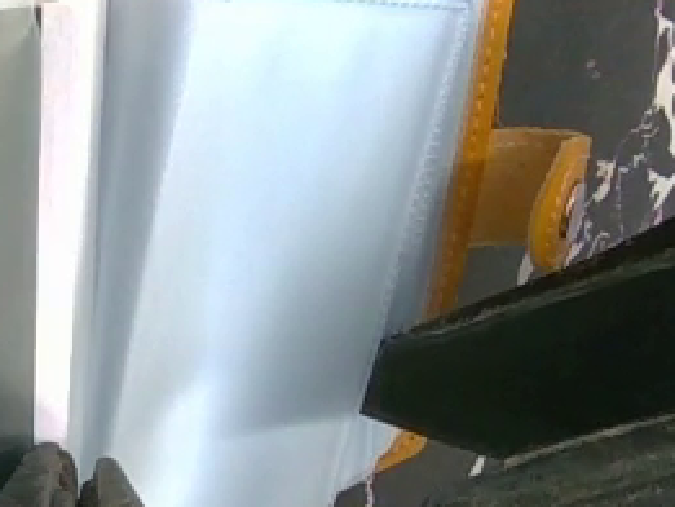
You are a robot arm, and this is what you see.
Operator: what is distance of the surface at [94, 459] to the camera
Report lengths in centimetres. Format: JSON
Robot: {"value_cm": 14.7}
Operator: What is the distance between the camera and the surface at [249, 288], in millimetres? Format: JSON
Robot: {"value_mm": 158}
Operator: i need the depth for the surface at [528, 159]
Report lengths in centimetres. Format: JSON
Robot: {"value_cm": 19.6}
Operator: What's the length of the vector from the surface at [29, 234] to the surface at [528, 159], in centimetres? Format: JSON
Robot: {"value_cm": 9.5}
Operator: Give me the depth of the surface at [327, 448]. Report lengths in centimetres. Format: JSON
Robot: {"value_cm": 18.6}
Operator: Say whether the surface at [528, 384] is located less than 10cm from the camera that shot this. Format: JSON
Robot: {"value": false}
